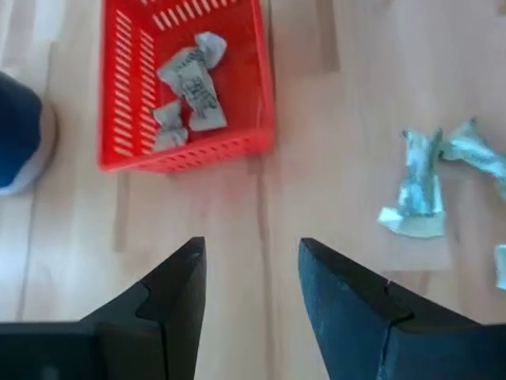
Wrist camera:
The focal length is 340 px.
is the shallow square red plastic bin seen at (150, 26) left of your jaws?
A. No
B. Yes
B. Yes
Would the gripper fingertips undershoot the shallow square red plastic bin seen at (150, 26) given a forward move of 300 mm?
A. Yes
B. No
B. No
